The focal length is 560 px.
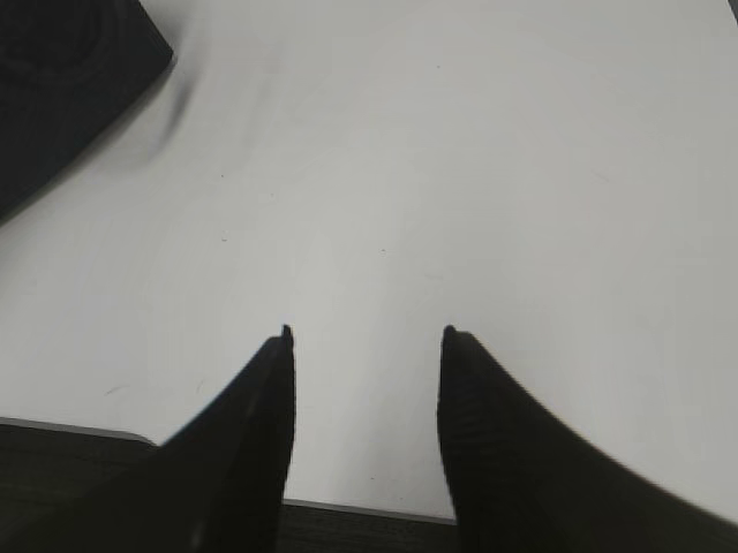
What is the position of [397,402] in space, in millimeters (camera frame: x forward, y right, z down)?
(341, 15, 89)

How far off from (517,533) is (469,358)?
0.125 feet

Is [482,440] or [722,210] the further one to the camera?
[722,210]

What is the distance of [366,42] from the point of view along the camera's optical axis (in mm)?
539

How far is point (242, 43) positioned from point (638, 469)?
47.3 centimetres

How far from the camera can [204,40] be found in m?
0.540

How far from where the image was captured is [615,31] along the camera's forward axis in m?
0.546

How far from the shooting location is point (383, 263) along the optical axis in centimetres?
39.8

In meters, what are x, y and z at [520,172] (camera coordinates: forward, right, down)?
(0.446, 0.117, -0.065)

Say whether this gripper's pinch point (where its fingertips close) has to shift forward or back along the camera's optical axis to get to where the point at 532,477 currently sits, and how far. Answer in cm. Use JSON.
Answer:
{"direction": "back", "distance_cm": 5.1}

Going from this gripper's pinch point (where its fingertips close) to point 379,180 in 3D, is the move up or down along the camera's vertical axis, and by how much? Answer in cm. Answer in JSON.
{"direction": "up", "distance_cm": 8.4}

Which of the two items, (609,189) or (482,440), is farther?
(609,189)

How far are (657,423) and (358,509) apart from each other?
0.181 metres

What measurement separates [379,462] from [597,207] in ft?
0.810

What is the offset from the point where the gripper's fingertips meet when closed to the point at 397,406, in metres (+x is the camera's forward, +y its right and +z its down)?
(0.219, 0.016, 0.065)

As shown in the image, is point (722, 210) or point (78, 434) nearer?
point (78, 434)

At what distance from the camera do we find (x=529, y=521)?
0.064 meters

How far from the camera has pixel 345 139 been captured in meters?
0.466

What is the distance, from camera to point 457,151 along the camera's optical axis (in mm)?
459

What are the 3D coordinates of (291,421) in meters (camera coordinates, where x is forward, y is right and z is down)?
(0.115, -0.016, 0.034)

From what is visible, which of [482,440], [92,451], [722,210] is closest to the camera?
[482,440]

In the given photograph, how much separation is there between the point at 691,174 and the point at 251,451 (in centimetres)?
45.7

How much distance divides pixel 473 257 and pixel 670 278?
13.4cm

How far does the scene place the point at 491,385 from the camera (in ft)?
0.310

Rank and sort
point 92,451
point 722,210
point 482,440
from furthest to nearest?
point 722,210 → point 92,451 → point 482,440

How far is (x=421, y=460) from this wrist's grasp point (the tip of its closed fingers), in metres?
0.223

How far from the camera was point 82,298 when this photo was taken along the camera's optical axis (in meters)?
0.382
